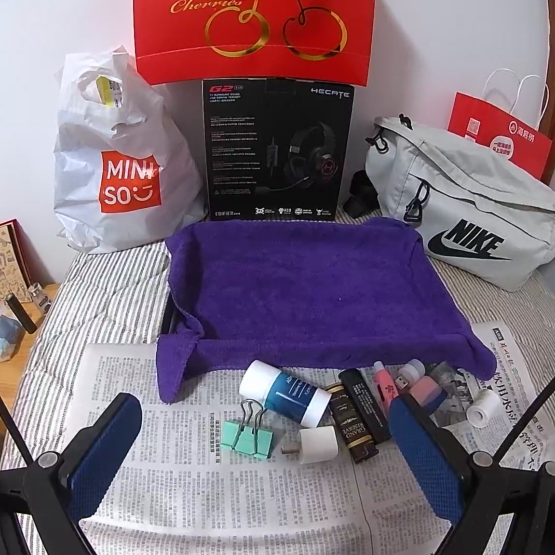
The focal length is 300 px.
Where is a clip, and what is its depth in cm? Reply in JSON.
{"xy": [252, 440], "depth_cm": 22.6}
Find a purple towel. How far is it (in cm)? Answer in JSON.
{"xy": [306, 295], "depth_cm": 35.0}
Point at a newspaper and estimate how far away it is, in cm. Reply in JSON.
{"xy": [194, 521], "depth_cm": 18.6}
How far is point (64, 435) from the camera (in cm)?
22.4
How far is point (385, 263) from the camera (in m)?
0.40
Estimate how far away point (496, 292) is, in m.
0.38
